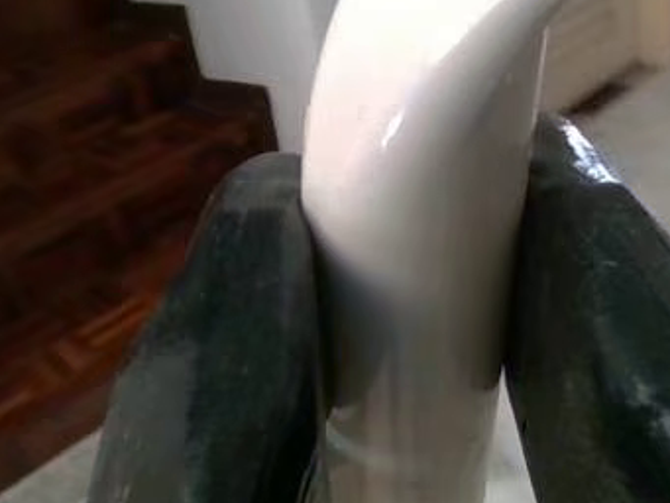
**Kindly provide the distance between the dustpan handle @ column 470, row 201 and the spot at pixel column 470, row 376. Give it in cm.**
2.4 cm.

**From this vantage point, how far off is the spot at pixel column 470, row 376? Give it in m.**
0.085 m.

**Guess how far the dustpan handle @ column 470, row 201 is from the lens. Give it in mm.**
67 mm.

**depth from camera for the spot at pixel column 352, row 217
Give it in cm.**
7.0 cm.

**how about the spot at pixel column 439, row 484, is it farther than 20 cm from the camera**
Nope.

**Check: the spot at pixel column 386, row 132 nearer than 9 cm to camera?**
Yep.

